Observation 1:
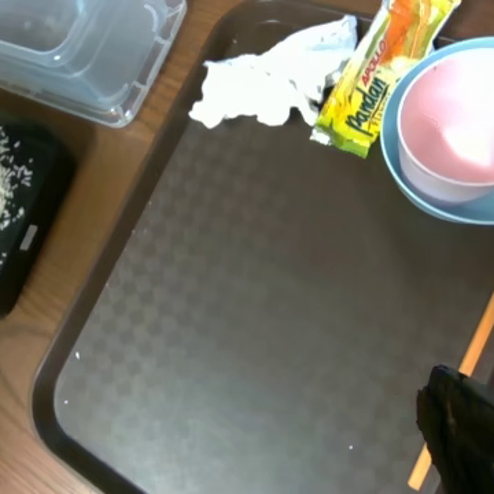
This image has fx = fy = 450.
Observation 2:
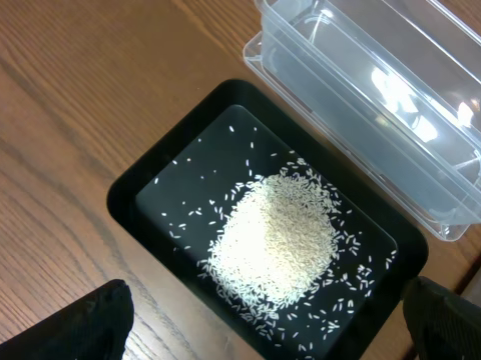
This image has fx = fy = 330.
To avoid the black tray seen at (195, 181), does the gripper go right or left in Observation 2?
Right.
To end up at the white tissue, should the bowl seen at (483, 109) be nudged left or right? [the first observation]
Left.
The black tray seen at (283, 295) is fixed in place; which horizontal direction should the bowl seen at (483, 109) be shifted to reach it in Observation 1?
Left.
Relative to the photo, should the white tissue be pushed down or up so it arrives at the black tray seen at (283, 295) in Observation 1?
Down.
